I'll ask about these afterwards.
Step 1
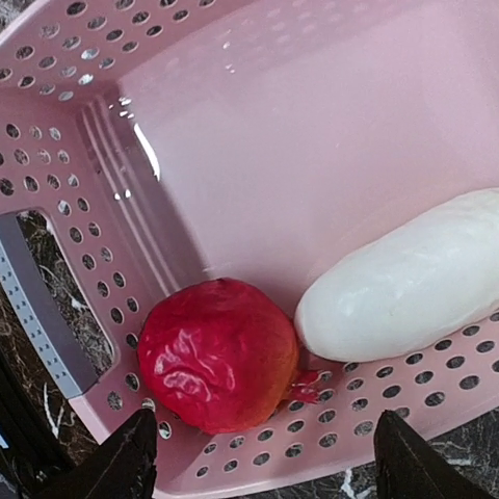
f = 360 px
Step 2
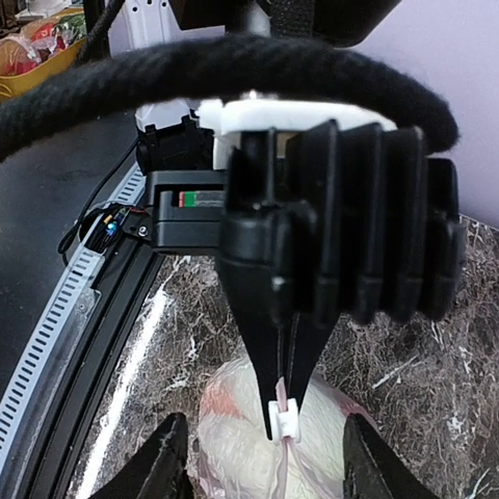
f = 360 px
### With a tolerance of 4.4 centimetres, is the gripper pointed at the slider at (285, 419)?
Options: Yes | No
Yes

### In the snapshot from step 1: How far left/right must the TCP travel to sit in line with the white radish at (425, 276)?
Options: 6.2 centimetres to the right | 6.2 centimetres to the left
6.2 centimetres to the right

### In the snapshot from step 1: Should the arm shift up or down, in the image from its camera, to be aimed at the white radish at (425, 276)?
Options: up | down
up

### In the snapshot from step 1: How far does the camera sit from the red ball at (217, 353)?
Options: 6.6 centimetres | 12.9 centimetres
12.9 centimetres

